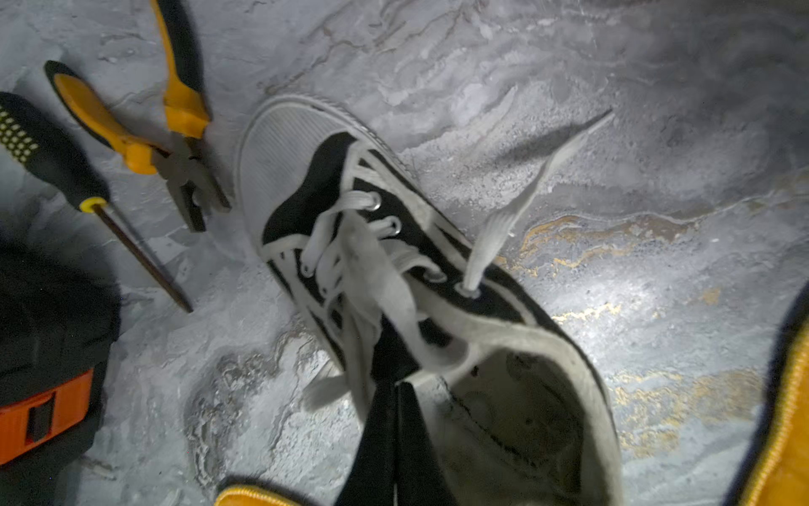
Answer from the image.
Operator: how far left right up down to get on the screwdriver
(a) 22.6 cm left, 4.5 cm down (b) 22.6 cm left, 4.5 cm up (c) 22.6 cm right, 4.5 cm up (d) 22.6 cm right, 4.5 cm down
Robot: b
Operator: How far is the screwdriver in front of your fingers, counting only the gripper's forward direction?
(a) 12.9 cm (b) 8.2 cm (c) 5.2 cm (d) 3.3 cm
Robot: a
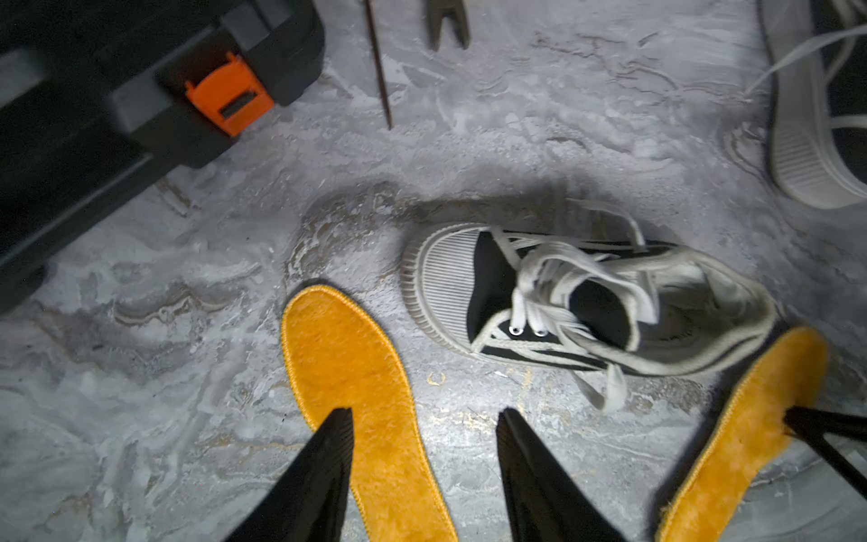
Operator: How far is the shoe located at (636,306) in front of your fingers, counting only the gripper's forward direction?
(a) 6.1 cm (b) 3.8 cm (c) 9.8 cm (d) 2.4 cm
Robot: a
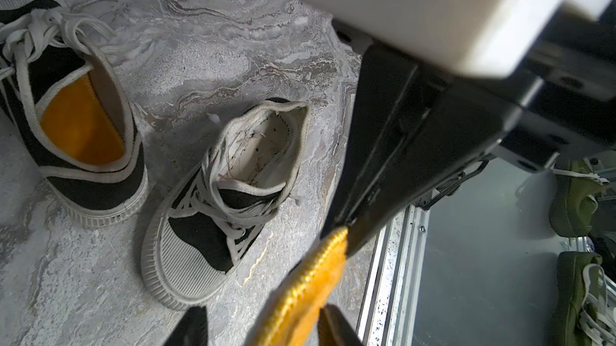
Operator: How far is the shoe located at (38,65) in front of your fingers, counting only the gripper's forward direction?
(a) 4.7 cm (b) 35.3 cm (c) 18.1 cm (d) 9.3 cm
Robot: c
